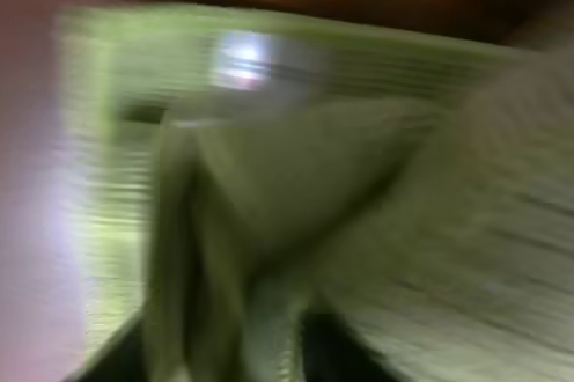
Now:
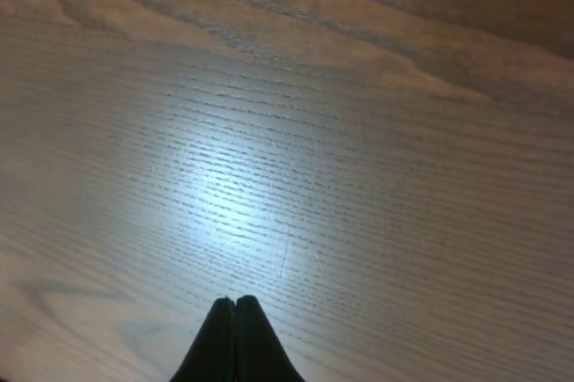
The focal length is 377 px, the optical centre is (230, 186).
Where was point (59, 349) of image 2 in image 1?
out of view
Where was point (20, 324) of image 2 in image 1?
out of view
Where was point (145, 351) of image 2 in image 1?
out of view
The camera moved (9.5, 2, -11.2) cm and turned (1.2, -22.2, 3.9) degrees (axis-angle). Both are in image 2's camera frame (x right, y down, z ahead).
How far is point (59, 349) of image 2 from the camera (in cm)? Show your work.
Match in image 1: out of view, so can't triangulate
Estimated depth ~ 33.7 cm
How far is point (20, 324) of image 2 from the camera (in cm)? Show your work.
Match in image 1: out of view, so can't triangulate
Estimated depth ~ 34.4 cm
